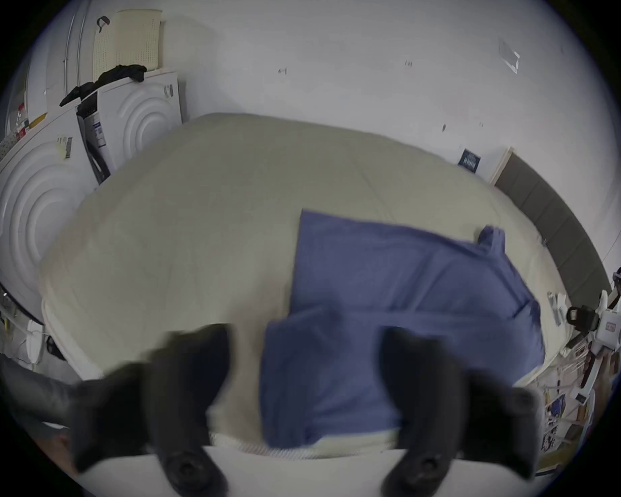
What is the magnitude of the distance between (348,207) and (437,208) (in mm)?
285

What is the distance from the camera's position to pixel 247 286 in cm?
23.7

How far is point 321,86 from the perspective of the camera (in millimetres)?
759

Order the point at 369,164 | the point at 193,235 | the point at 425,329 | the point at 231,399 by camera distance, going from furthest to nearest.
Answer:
the point at 369,164 → the point at 193,235 → the point at 425,329 → the point at 231,399

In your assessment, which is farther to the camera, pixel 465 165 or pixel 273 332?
pixel 465 165

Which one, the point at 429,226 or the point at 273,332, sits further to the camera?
the point at 429,226

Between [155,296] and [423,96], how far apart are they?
1331 mm

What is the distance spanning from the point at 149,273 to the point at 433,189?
2.446ft

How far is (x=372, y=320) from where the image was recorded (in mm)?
187

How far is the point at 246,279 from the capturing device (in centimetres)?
24.3

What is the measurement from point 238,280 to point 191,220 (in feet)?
0.520

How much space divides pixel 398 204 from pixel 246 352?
0.420 m

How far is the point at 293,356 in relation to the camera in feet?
0.624

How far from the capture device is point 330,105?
83.5 centimetres

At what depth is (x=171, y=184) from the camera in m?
0.355

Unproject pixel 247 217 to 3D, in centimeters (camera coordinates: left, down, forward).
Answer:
(10.8, -5.4, 31.7)

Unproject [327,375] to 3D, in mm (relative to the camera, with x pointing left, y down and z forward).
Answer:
(-19, 137, 178)

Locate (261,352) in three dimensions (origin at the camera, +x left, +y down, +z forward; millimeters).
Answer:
(55, 117, 189)

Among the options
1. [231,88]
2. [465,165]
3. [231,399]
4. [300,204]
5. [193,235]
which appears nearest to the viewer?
[231,399]

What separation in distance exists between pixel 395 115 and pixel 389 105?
6.8 centimetres

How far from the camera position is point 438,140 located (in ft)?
2.882

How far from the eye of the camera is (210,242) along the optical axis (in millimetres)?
272
